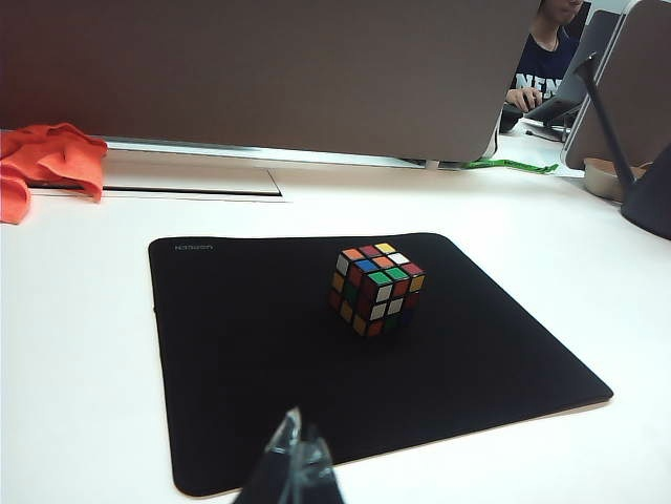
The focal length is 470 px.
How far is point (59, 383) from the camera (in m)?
0.316
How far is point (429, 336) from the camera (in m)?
0.432
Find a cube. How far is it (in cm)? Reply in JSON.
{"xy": [375, 284], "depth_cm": 38.9}
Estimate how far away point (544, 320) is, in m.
0.498
